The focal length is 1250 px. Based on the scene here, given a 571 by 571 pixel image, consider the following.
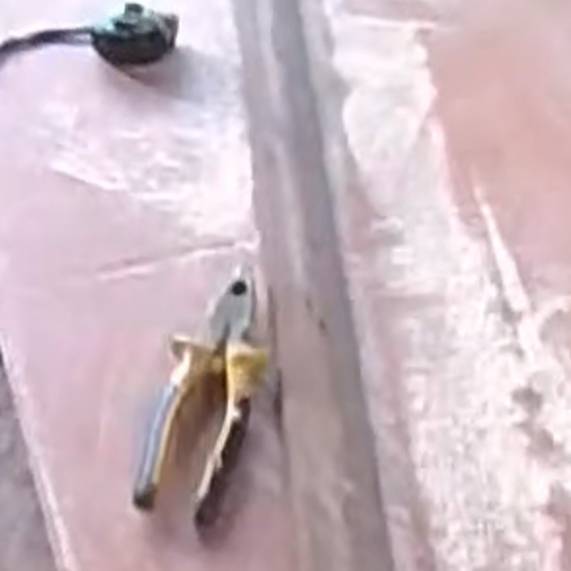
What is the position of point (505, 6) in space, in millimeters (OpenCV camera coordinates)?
(219, -276, 1220)

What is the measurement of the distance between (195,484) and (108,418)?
0.08 metres

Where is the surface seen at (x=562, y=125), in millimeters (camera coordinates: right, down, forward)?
(246, -142, 1101)

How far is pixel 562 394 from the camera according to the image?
84.2 centimetres

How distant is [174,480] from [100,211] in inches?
10.54

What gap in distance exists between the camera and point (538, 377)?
85.3 centimetres

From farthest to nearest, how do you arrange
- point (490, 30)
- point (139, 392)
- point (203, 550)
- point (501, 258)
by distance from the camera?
point (490, 30) → point (501, 258) → point (139, 392) → point (203, 550)

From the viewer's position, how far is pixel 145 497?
0.74m

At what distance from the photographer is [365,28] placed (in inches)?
45.86

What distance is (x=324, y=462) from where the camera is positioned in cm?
76.9

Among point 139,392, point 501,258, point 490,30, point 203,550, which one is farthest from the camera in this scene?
point 490,30

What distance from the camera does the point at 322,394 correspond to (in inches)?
31.61

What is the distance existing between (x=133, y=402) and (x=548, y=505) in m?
0.26

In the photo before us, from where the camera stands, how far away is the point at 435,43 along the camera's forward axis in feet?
3.83

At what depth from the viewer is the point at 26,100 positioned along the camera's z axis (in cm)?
104.4

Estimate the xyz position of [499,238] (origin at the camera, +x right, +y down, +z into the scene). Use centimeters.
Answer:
(16.3, -3.6, 95.3)

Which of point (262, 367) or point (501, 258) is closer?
point (262, 367)

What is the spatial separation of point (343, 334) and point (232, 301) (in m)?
0.08

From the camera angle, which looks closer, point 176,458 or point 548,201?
point 176,458

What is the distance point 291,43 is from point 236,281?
0.34 m

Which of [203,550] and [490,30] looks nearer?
[203,550]

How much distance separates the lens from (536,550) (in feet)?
2.45

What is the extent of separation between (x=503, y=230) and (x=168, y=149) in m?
0.27
